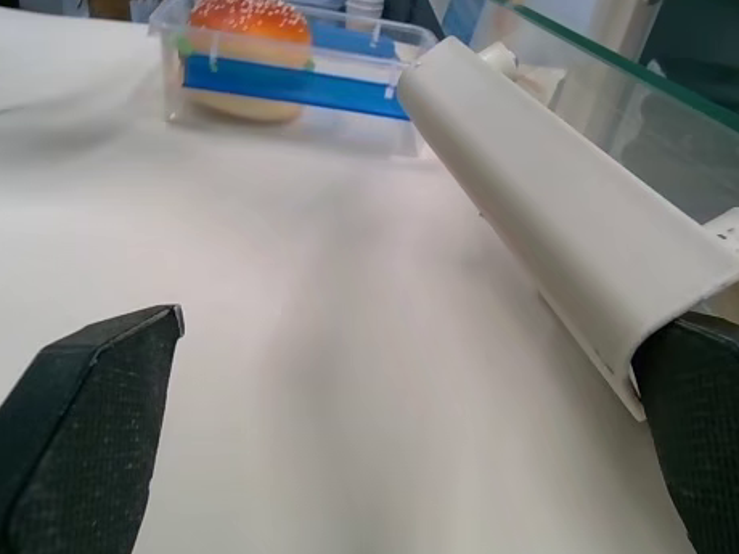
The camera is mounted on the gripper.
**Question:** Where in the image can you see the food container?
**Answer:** (291,60)

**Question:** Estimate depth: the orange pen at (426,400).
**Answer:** can't see any orange pen

